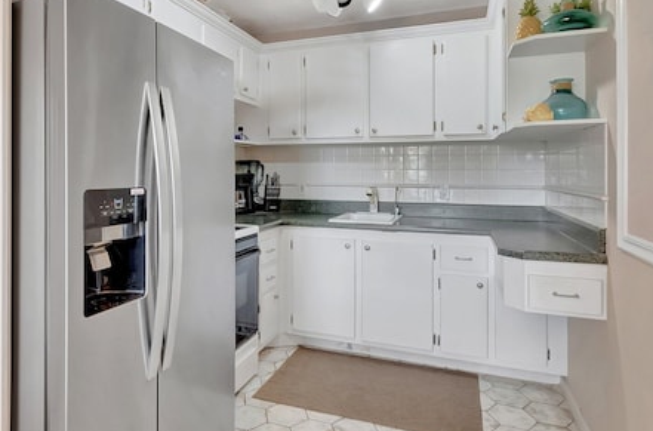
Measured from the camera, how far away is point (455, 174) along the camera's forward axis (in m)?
3.33

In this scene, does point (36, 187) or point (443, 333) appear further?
point (443, 333)

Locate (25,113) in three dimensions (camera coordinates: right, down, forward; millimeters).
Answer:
(-769, -261, 987)

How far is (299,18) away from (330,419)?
109 inches

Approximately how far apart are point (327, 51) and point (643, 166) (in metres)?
2.25

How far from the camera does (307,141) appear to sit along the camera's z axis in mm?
3348

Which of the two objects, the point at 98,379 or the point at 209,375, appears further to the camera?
the point at 209,375

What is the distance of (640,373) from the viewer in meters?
1.61

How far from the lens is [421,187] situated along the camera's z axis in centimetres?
339

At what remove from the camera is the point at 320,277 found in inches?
120

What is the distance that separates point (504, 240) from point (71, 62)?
207 centimetres

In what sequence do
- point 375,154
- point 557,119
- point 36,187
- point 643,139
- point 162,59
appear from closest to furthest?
point 36,187
point 162,59
point 643,139
point 557,119
point 375,154

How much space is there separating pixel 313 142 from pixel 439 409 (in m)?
1.97

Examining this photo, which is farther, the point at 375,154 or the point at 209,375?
the point at 375,154

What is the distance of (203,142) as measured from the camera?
1566mm

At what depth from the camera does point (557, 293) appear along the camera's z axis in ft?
6.53

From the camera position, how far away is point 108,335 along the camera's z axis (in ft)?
3.79

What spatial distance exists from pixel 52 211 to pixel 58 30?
45cm

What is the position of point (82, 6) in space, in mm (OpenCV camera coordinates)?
(-627, -536, 990)

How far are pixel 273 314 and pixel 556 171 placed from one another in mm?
2072

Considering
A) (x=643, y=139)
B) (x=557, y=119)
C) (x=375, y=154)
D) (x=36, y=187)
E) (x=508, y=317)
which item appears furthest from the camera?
(x=375, y=154)

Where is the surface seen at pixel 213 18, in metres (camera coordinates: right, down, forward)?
(-0.73, -1.27, 2.58)

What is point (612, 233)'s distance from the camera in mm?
1872
